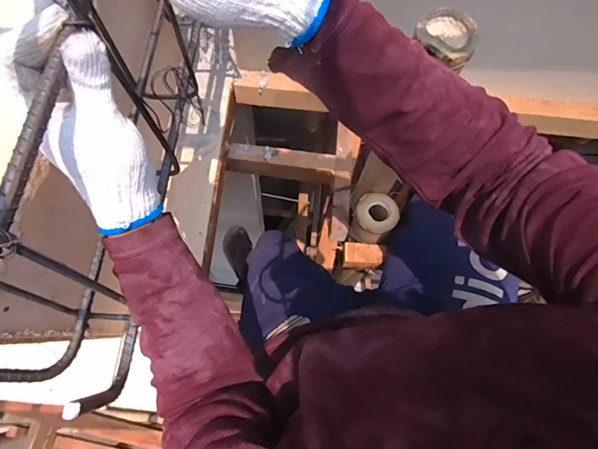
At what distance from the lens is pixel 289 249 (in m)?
0.752

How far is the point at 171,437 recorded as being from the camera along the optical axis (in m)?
0.298

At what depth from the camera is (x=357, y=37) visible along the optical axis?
0.257 meters

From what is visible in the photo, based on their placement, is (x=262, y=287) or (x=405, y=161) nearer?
(x=405, y=161)

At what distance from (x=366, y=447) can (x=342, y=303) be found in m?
0.333

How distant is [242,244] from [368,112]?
39.48 inches

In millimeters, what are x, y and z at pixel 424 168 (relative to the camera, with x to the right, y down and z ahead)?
(109, -48, 333)

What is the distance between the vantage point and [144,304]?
311mm

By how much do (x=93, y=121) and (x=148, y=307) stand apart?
0.496 feet

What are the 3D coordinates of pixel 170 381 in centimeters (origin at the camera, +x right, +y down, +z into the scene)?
(-11.0, 13.5, 32.2)

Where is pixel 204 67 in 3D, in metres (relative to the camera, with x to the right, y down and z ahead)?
(-0.178, -0.294, 0.704)

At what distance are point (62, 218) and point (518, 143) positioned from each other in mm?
417

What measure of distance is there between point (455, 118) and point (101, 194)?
0.270 m

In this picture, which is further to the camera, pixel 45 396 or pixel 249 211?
pixel 249 211

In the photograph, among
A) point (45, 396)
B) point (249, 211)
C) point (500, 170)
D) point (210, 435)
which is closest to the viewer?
point (210, 435)

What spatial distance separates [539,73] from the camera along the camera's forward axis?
26.95 inches

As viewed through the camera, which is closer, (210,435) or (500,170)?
(210,435)

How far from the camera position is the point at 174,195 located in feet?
2.072

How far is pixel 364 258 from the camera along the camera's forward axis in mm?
636

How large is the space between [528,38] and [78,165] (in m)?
0.671

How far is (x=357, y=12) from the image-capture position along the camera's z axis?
26.2cm

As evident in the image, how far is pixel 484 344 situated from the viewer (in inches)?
11.14

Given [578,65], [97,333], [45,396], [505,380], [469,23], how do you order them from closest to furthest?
[505,380], [469,23], [97,333], [45,396], [578,65]
